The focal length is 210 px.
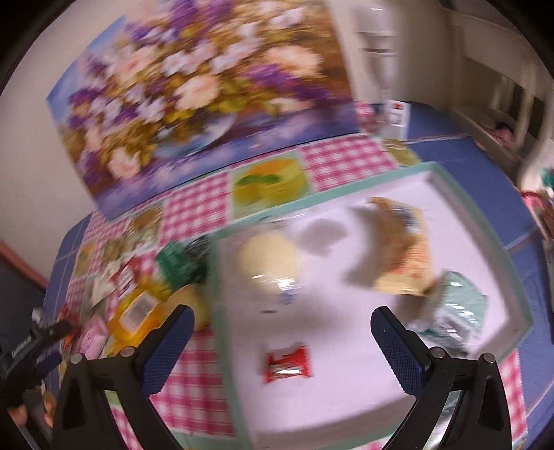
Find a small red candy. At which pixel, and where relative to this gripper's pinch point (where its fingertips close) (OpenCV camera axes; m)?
(287, 362), offset (0.005, 0.061, 0.027)

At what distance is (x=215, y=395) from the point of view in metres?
0.161

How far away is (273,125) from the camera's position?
0.301 meters

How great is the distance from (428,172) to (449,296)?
17.1 cm

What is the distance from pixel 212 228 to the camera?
0.895ft

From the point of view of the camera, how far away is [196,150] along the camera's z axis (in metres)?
0.318

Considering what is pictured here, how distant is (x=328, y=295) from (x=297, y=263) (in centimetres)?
4.1

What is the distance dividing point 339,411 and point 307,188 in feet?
0.823

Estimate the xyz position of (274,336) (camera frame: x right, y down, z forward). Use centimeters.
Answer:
(-0.5, 8.4, 17.9)

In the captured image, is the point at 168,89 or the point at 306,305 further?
the point at 168,89

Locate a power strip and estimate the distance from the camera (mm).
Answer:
(396, 118), 251 mm

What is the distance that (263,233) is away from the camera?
0.633 ft

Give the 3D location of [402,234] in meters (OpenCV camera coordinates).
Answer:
(0.100, -0.008, 0.154)

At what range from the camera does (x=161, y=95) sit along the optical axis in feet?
0.796

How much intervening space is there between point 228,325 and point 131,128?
1.210ft

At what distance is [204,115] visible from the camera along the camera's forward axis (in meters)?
0.279

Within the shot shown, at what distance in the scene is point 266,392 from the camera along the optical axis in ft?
0.500

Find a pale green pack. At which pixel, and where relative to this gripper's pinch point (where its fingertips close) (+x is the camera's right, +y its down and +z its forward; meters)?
(457, 308), offset (0.134, 0.013, -0.015)

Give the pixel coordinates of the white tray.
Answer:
[512,263]

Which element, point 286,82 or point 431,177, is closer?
point 431,177

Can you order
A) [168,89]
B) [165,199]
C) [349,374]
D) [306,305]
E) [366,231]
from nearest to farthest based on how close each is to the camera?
[349,374] < [306,305] < [366,231] < [168,89] < [165,199]

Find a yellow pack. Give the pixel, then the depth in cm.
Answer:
(405, 256), 14.3 cm
